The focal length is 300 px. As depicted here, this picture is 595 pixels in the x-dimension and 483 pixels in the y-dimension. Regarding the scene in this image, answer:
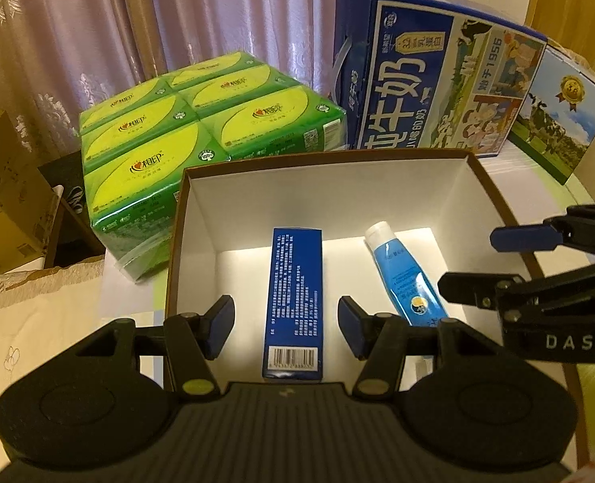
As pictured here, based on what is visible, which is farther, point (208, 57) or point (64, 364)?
point (208, 57)

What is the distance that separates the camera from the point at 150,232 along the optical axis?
0.787 ft

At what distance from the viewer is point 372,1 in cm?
18.7

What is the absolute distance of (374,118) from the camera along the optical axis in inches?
11.78

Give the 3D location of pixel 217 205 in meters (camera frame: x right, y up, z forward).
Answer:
(-0.067, 0.030, 0.245)

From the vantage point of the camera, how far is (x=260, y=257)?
11.90 inches

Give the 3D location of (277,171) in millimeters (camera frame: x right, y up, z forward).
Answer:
(-15, 53, 223)

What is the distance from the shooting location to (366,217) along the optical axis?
0.946 ft

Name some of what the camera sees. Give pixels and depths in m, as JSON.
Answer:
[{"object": "blue carton", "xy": [294, 299], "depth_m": 0.208}, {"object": "large blue milk case", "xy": [434, 87], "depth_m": 0.275}, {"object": "white cap", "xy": [379, 234], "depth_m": 0.288}]

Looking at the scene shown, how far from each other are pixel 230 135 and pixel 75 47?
1.165 meters

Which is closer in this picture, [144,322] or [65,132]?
[144,322]

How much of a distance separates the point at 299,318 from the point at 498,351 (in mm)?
147

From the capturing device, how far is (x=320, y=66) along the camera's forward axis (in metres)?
1.170

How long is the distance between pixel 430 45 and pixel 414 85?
2.02 inches

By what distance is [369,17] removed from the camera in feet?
0.659

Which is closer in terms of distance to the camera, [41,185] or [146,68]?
[41,185]

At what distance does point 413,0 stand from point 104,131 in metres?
0.349

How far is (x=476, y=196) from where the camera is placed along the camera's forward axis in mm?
230
